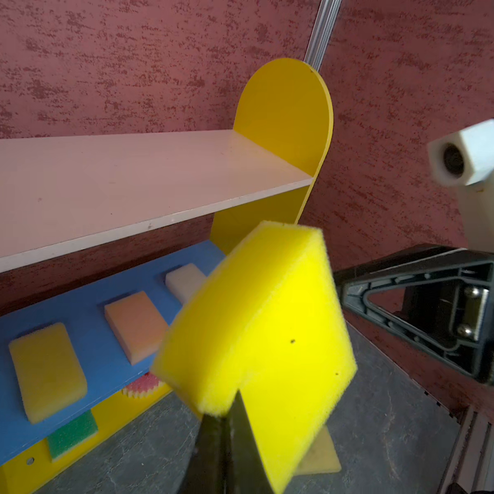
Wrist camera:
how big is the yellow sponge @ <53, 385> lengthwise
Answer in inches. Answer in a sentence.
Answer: In real life, the yellow sponge @ <53, 385> is about 4.5 inches long.
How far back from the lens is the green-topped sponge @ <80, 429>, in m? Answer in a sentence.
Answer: Relative to the camera, the green-topped sponge @ <80, 429> sits at a depth of 0.450 metres.
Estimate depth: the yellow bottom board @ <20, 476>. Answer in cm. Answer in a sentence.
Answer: The distance between the lens and the yellow bottom board @ <20, 476> is 40.9 centimetres.
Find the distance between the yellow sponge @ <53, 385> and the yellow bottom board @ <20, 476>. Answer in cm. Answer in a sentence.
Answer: distance from the yellow sponge @ <53, 385> to the yellow bottom board @ <20, 476> is roughly 17.3 centimetres
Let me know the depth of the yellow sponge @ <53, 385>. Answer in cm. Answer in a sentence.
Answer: Along the camera's viewing axis, the yellow sponge @ <53, 385> is 36.3 centimetres out.
